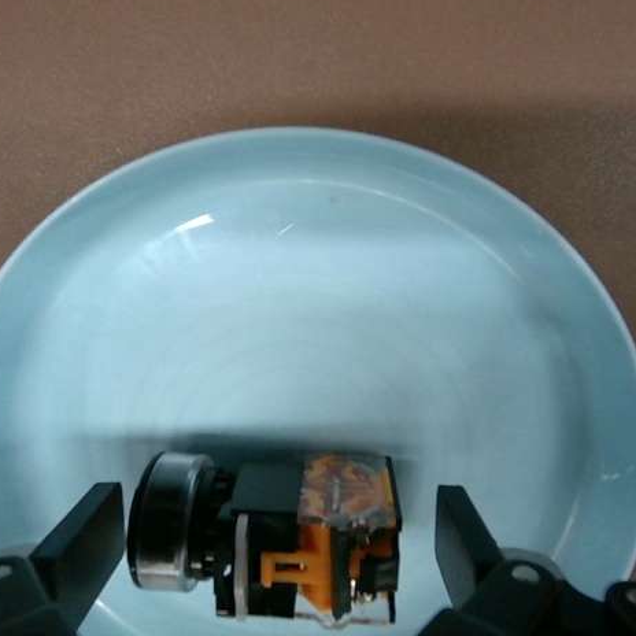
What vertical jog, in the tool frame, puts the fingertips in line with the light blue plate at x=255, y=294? Up 6.9 cm.
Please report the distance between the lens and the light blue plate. 14.3 cm.
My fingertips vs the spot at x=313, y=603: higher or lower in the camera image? Higher.
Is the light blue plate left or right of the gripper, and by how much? Left 0.5 cm.
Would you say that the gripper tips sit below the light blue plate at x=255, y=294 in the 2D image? Yes.
